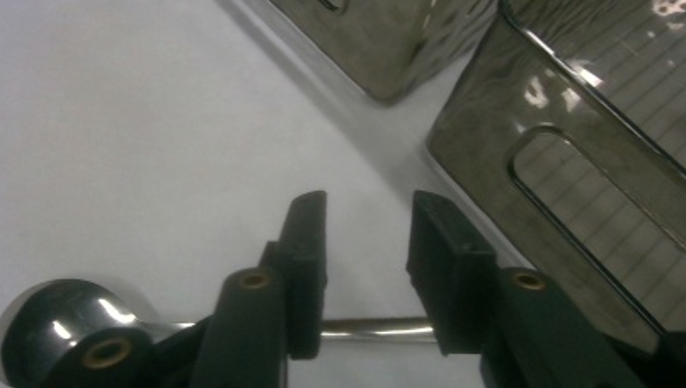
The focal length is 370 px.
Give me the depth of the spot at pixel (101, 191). About 15.4 cm
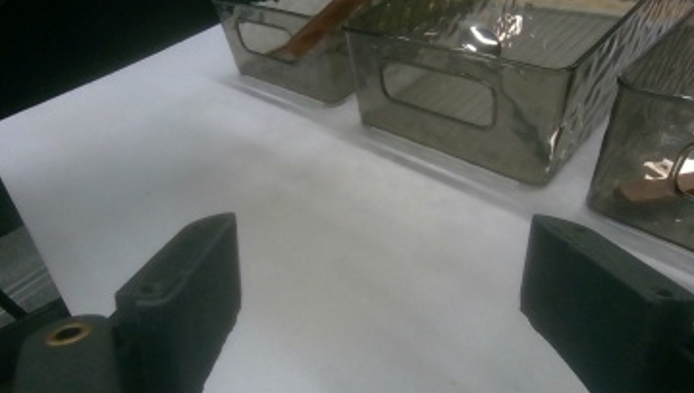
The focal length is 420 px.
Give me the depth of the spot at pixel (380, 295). About 21.6 cm
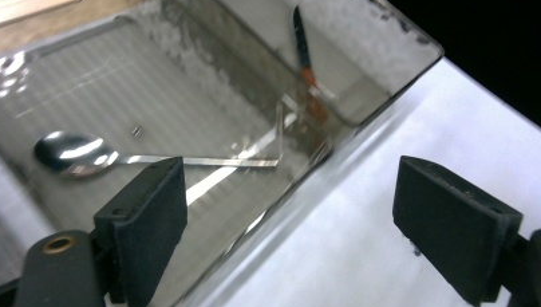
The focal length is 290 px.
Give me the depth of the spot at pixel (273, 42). About 33.9 cm
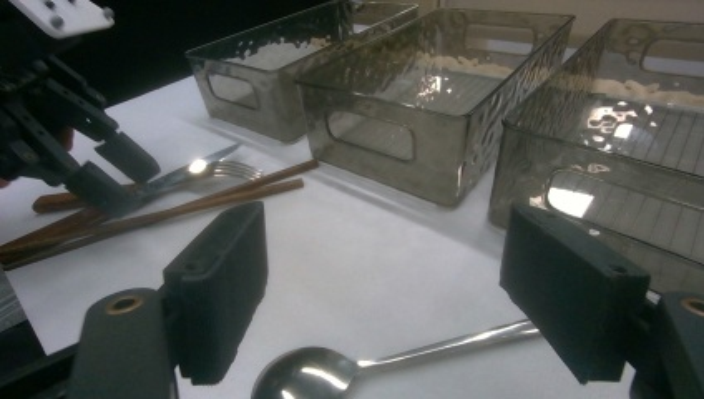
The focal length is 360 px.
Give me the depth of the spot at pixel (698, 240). About 22.3 cm
